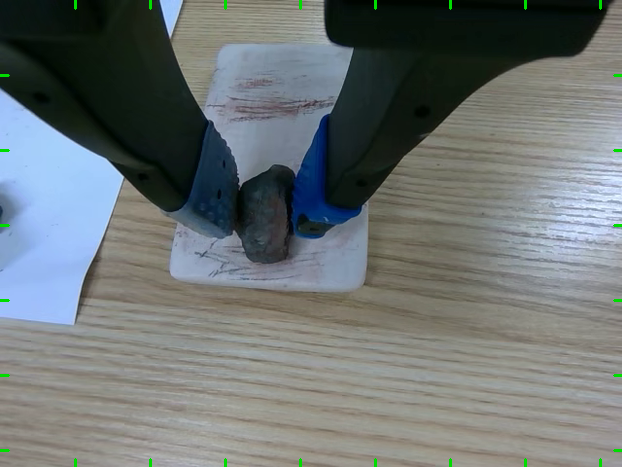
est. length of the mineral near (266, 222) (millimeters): 33
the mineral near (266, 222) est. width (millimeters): 18
